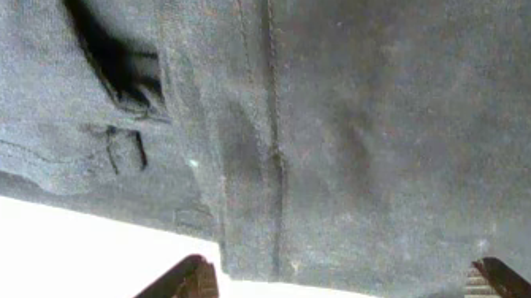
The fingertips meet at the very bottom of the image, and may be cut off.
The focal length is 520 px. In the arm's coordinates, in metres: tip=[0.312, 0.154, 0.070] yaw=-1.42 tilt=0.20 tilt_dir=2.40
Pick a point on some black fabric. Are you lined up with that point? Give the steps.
Black fabric: at (455, 35)
Going straight down, the gripper lands at: (376, 95)
Offset right in the picture ~ 0.020 m
Offset up in the picture ~ 0.021 m
Picture right, in the arm's axes = (cos(yaw), sin(yaw)) = (cos(-1.42), sin(-1.42)) = (0.150, -0.989)
Picture up, in the arm's axes = (-sin(yaw), cos(yaw)) = (0.989, 0.150)
Move = offset right * picture right + offset up * picture up = 0.020 * (0.150, -0.989) + 0.021 * (0.989, 0.150) = (0.024, -0.017) m
New position = tip + move = (0.312, 0.154) + (0.024, -0.017) = (0.336, 0.137) m
Distance to move = sqrt(0.024**2 + (-0.017)**2) = 0.029 m
Lined up (within 0.02 m)? 0.029 >= 0.02, so no
